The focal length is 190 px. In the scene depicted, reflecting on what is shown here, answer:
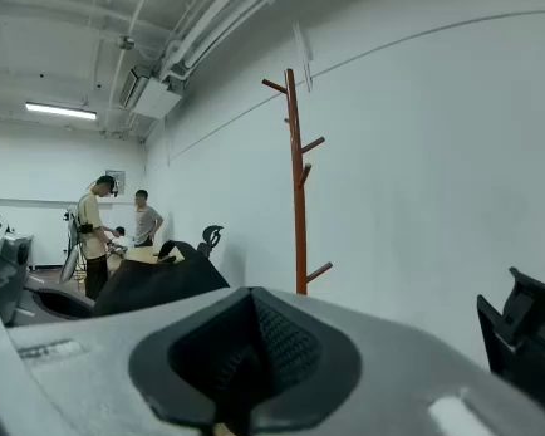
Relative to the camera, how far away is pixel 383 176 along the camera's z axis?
908mm

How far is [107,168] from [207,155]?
3050mm

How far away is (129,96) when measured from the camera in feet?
6.11

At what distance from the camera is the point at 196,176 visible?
209.2 centimetres

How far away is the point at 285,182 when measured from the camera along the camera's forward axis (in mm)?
1301

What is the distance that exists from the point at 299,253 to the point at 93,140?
15.538 feet

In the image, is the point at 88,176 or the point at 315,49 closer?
the point at 315,49

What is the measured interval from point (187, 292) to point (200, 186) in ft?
6.79

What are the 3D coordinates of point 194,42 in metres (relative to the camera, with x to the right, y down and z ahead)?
(-0.713, -1.653, 1.240)

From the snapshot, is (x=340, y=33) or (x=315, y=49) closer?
(x=340, y=33)

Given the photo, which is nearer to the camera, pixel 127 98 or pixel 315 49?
pixel 315 49

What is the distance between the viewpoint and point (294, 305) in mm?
88

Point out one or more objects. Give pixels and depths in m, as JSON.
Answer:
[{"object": "rack", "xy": [298, 182], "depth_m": 0.537}]

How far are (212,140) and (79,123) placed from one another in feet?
11.02

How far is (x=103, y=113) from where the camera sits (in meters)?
2.35

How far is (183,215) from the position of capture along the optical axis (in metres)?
2.32

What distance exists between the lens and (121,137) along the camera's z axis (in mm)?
3210

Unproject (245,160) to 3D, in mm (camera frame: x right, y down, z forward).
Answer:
(-227, -491, 1551)
